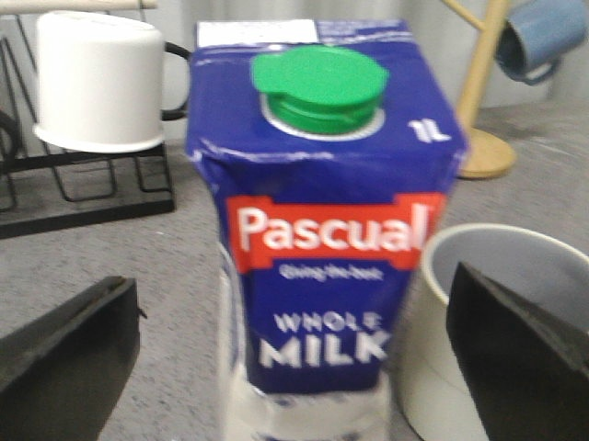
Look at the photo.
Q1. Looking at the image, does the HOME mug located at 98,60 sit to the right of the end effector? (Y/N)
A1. N.

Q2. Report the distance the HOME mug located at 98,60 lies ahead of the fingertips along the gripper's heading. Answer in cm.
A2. 23.0 centimetres or so.

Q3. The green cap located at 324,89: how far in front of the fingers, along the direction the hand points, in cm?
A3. About 1.8 centimetres.

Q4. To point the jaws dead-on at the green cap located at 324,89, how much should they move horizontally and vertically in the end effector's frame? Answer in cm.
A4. You'd move 0.8 centimetres right and 5.8 centimetres up.

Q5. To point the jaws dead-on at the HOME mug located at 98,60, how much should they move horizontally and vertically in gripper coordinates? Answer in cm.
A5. It's 13.0 centimetres left and 5.3 centimetres up.

